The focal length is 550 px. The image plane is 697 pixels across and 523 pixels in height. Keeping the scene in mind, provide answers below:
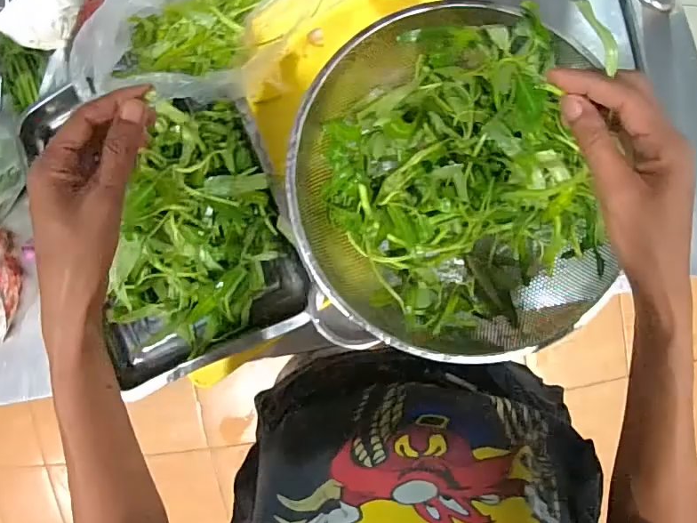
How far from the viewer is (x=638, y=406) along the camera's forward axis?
0.321 metres

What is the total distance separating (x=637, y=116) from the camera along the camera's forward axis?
0.843 feet

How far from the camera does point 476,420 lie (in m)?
0.410

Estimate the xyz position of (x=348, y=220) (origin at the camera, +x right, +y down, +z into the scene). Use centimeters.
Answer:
(0.0, -3.7, 49.7)

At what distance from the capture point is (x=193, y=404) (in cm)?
141.2

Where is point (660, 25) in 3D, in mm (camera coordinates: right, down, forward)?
(364, -293, 529)

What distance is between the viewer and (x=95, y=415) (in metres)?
0.304

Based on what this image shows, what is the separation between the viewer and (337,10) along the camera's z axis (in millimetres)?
529

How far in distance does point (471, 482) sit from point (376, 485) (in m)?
0.064

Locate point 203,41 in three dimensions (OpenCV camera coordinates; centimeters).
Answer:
(-13.3, -20.7, 46.7)

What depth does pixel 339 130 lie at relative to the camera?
481mm

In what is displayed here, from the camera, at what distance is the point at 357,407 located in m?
0.426

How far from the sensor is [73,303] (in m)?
0.283
